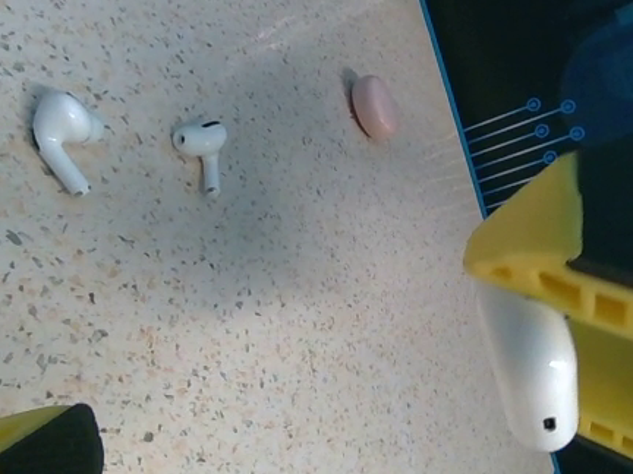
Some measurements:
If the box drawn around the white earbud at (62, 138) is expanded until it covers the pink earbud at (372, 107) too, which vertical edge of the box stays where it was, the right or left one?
left
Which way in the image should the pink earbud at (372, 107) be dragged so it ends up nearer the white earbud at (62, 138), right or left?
left
